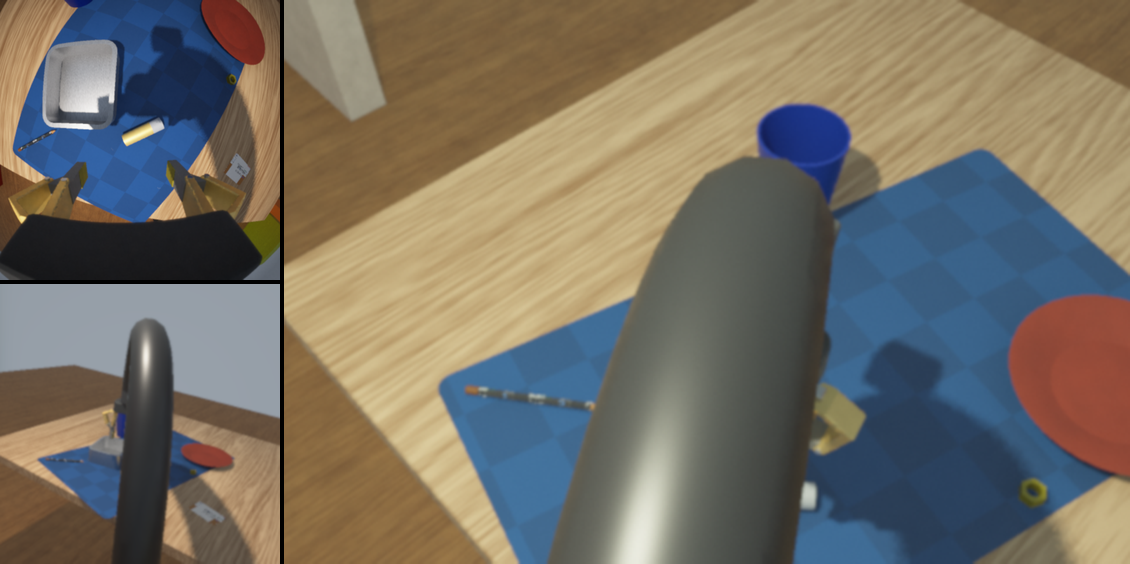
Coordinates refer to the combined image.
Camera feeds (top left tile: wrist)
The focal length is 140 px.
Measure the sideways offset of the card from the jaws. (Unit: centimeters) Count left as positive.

-26.6

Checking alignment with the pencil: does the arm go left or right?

left

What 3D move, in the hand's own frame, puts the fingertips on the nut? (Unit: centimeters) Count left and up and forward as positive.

[-21.6, +13.0, +10.7]

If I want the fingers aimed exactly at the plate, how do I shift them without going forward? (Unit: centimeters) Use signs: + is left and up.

[-24.0, +25.3]

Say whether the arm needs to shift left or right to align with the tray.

left

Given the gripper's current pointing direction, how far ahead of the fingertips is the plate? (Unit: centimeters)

10.8

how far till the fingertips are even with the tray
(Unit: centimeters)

11.8

